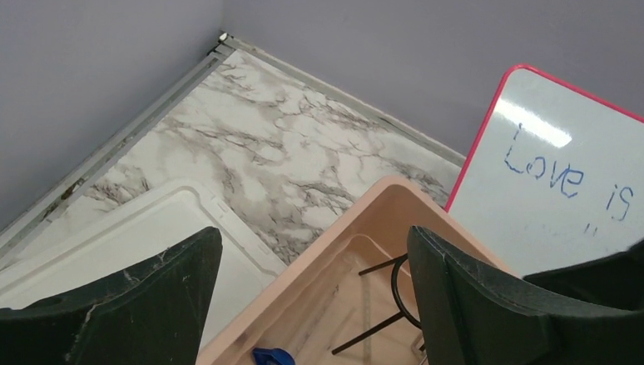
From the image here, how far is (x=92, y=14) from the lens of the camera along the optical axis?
0.383 metres

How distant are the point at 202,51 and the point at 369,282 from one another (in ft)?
1.616

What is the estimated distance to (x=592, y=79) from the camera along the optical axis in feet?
1.735

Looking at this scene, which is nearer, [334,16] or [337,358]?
[337,358]

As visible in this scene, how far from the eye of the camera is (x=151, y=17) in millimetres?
473

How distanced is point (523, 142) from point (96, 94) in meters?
0.545

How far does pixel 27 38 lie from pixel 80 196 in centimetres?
16.9

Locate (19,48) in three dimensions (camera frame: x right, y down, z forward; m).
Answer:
(-0.267, -0.118, 0.326)

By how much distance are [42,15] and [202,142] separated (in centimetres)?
21.9

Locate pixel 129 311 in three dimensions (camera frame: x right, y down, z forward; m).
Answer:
(-0.043, 0.029, 0.080)

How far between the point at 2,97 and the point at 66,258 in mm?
159

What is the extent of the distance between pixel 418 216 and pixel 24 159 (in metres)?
0.423

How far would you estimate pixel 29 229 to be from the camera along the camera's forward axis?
0.389 meters

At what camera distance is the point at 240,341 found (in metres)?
0.286

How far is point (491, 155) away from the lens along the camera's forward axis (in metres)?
0.470

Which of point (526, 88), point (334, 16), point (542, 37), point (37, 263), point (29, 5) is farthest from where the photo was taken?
point (334, 16)

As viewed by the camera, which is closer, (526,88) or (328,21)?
(526,88)

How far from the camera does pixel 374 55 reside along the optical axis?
622 mm

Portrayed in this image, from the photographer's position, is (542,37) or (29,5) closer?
(29,5)

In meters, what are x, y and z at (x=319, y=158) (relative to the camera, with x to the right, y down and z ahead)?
(-0.003, -0.037, 0.567)

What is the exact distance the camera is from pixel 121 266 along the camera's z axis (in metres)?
0.377

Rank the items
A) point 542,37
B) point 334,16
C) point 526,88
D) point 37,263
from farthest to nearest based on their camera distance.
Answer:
1. point 334,16
2. point 542,37
3. point 526,88
4. point 37,263

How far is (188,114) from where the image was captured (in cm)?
53.4
